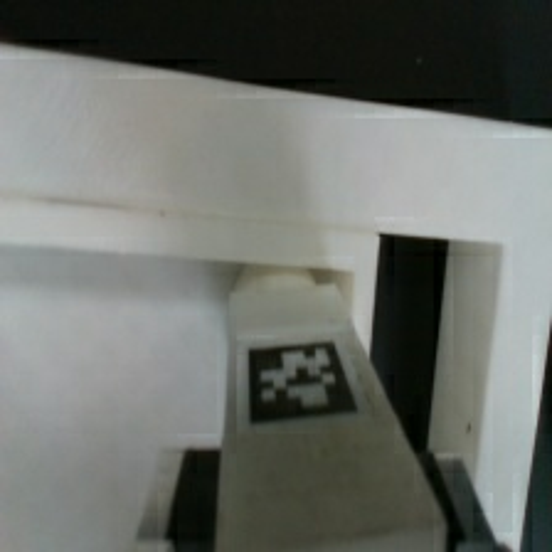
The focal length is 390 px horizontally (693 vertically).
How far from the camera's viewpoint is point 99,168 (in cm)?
10.1

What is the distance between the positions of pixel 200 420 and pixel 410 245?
0.087 m

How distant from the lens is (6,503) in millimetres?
141

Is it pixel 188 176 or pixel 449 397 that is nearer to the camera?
pixel 188 176

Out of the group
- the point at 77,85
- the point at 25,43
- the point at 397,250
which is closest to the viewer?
the point at 77,85

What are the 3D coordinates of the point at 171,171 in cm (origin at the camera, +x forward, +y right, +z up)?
(10.4, -2.9, 1.5)

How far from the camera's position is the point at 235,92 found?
10.2 cm

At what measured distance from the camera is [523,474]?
133 mm

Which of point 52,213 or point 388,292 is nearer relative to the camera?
point 52,213

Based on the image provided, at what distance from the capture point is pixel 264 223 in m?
0.109

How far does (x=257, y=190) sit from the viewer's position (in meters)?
0.107

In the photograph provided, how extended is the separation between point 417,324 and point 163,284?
9.7 centimetres

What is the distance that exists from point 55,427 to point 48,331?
0.81 inches

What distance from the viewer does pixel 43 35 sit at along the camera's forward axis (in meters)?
0.121

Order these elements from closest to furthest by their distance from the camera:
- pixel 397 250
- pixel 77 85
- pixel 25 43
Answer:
pixel 77 85, pixel 25 43, pixel 397 250

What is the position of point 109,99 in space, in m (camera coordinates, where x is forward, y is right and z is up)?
(0.099, -0.043, 0.024)

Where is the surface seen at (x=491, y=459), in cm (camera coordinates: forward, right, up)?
(13.2, 7.1, -3.6)

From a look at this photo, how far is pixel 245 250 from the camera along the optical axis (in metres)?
0.109

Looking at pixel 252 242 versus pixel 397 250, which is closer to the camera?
pixel 252 242

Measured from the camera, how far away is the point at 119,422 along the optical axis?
142 millimetres

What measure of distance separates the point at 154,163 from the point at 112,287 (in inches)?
1.71

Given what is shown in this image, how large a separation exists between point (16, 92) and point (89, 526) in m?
0.093

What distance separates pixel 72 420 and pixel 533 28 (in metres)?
0.183
